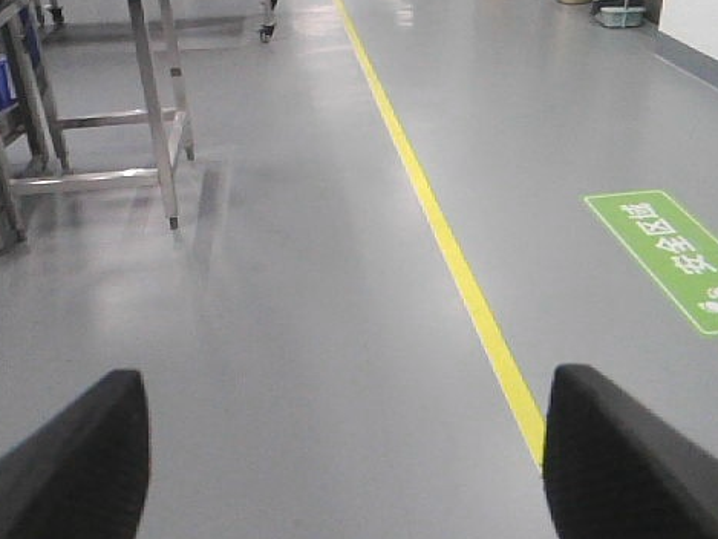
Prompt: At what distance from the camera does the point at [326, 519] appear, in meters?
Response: Approximately 1.376m

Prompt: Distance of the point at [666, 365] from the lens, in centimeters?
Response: Approximately 170.7cm

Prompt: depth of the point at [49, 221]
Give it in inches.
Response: Approximately 95.4in

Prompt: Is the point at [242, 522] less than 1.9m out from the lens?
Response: Yes

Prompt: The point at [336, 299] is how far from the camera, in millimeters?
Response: Approximately 1971mm

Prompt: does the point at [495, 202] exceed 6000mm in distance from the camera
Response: No

